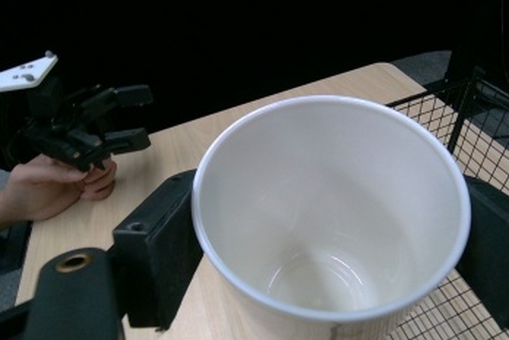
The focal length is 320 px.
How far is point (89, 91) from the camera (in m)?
0.393
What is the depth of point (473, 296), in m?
0.294
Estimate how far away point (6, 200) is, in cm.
36.2
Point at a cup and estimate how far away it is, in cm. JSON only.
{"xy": [331, 198], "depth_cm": 12.2}
